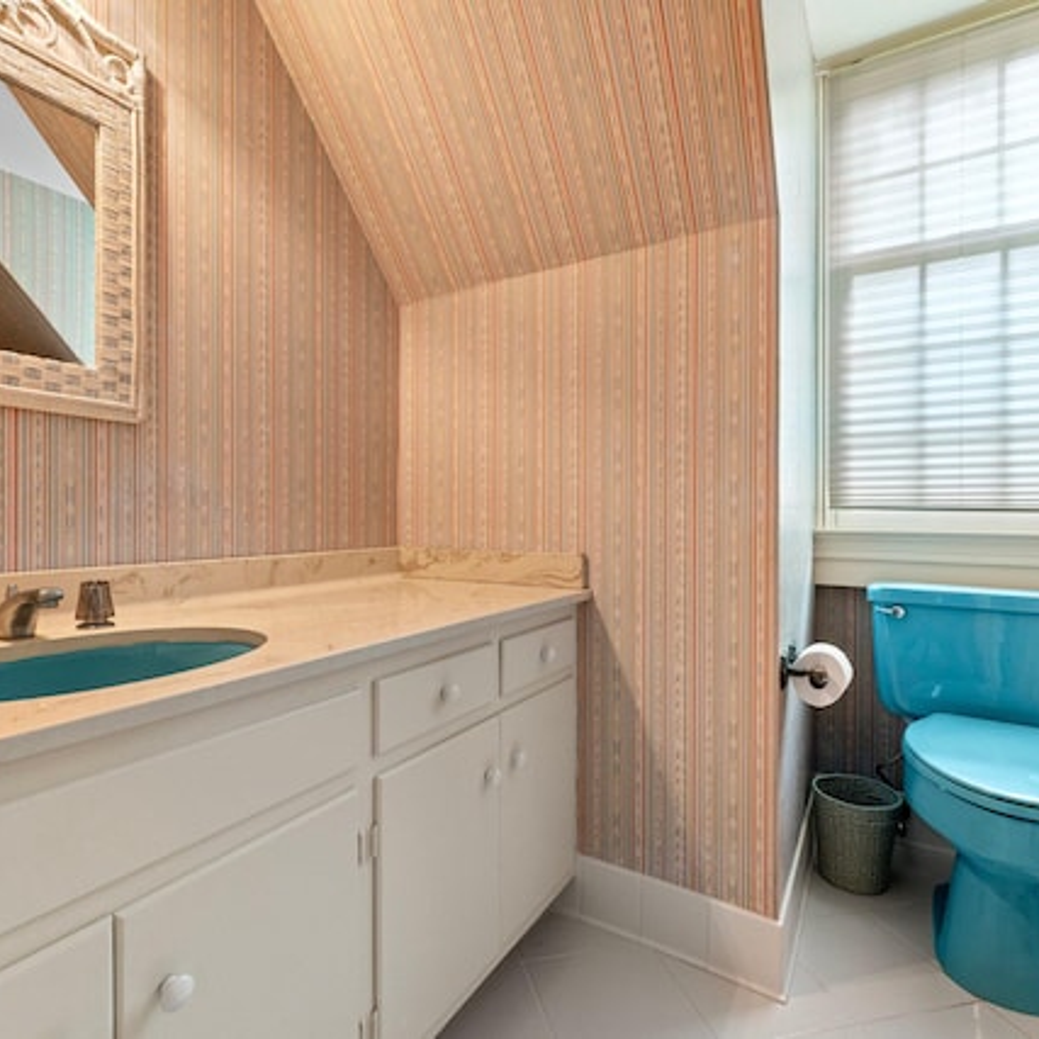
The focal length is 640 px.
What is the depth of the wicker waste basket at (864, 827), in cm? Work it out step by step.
Endpoints: (856, 774), (856, 895)
Actual size ≈ 32.2 cm
Apparent size = 895 - 774 = 121 px
Depth = focal length × actual size / apparent size = 640 × 32.2 / 121 = 170.3 cm
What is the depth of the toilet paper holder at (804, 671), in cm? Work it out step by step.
Endpoints: (778, 671), (828, 671)
Actual size ≈ 11.4 cm
Apparent size = 828 - 778 = 50 px
Depth = focal length × actual size / apparent size = 640 × 11.4 / 50 = 145.9 cm
